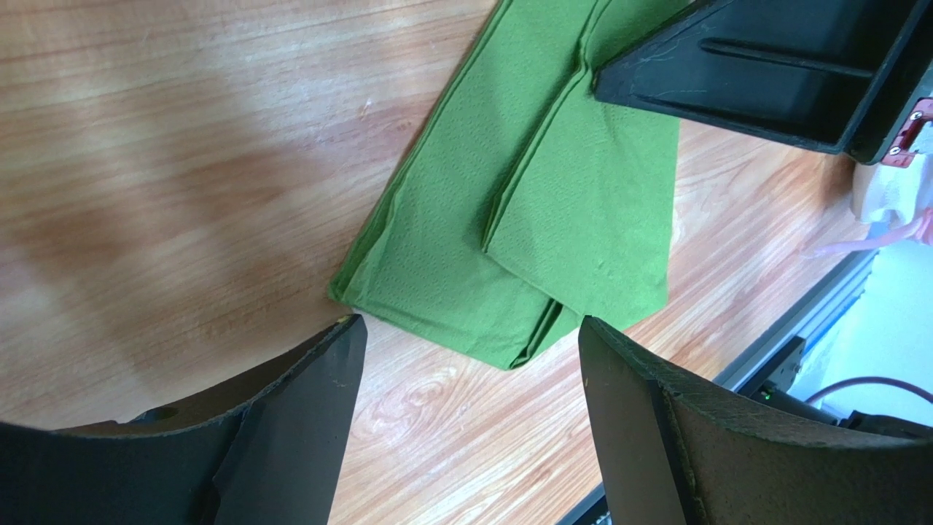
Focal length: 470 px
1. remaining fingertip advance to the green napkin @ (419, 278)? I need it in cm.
Approximately 1.9 cm.
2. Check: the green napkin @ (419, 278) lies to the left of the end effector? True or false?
true
